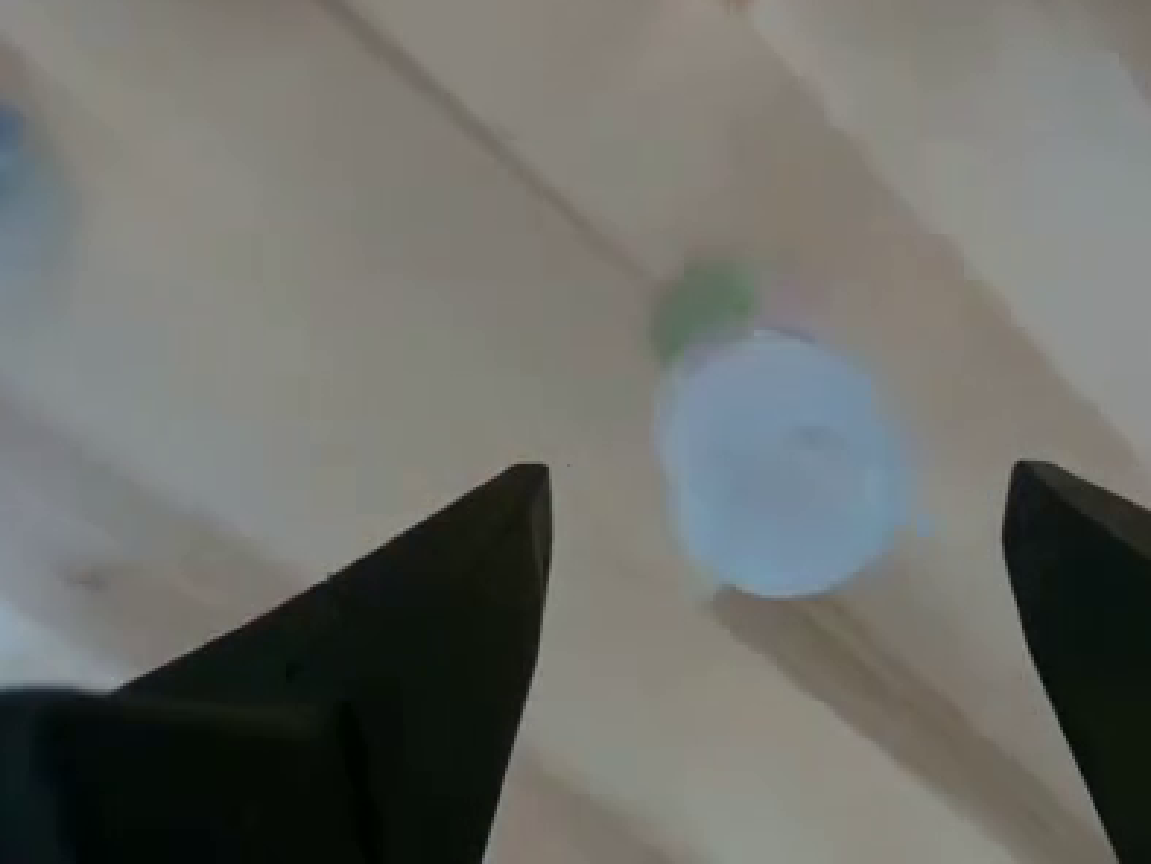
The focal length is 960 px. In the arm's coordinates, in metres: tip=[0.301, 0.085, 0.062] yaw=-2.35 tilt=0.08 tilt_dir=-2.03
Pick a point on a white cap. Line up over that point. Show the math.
White cap: pixel (772, 456)
Spot straight below the gripper: (774, 457)
Gap right in the image ≈ -0.001 m
Gap up in the image ≈ 0.001 m
Image right, in the arm's axes = (cos(yaw), sin(yaw)) = (cos(-2.35), sin(-2.35)) = (-0.703, -0.711)
Image up, in the arm's axes = (-sin(yaw), cos(yaw)) = (0.711, -0.703)
Move = gap right × image right + gap up × image up = -0.001 × (-0.703, -0.711) + 0.001 × (0.711, -0.703) = (0.001, 0.000) m
New position = tip + move = (0.301, 0.085) + (0.001, 0.000) = (0.302, 0.085) m
Distance to move = √(0.001² + 0.000²) = 0.001 m
Lined up already (within 0.02 m)? 0.001 < 0.02, so yes
